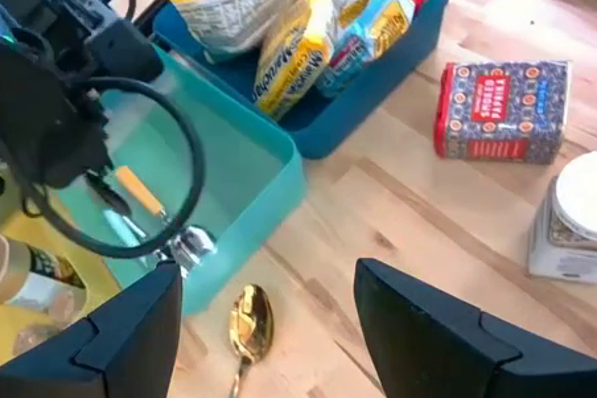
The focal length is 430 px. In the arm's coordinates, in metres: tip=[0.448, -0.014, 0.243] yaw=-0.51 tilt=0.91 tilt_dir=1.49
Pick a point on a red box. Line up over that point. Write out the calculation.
Red box: at (503, 107)
Spot straight below the gripper: (413, 368)
Error right in the picture ~ 0.094 m
Error up in the picture ~ 0.168 m
Picture right, in the arm's axes = (cos(yaw), sin(yaw)) = (cos(-0.51), sin(-0.51)) = (0.873, -0.488)
Picture up, in the arm's axes = (-sin(yaw), cos(yaw)) = (0.488, 0.873)
Move = error right * picture right + error up * picture up = 0.094 * (0.873, -0.488) + 0.168 * (0.488, 0.873) = (0.164, 0.101) m
Goal = tip + move = (0.448, -0.014) + (0.164, 0.101) = (0.612, 0.087) m
Length of the move = sqrt(0.164**2 + 0.101**2) = 0.193 m
Lined up before moving (within 0.02 m)? 0.193 >= 0.02, so no
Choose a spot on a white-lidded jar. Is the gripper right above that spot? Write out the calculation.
White-lidded jar: at (596, 220)
Spot straight below the gripper: (413, 368)
Error right in the picture ~ 0.105 m
Error up in the picture ~ 0.054 m
Picture right, in the arm's axes = (cos(yaw), sin(yaw)) = (cos(-0.51), sin(-0.51)) = (0.873, -0.488)
Picture up, in the arm's axes = (-sin(yaw), cos(yaw)) = (0.488, 0.873)
Move = error right * picture right + error up * picture up = 0.105 * (0.873, -0.488) + 0.054 * (0.488, 0.873) = (0.118, -0.004) m
Goal = tip + move = (0.448, -0.014) + (0.118, -0.004) = (0.566, -0.018) m
Length of the move = sqrt(0.118**2 + (-0.004)**2) = 0.118 m
Lined up (within 0.02 m)? 0.118 >= 0.02, so no
